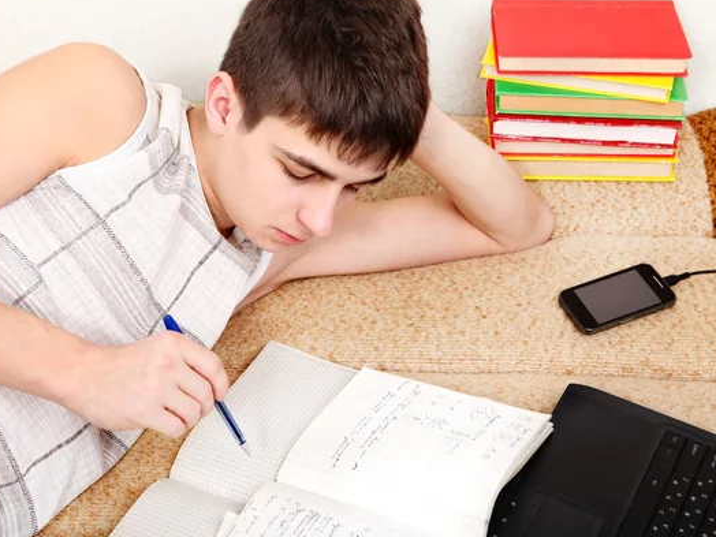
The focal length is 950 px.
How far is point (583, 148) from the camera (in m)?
1.530
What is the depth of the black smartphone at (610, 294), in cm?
133.6
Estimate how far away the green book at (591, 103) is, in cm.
146.6
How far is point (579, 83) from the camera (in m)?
1.444
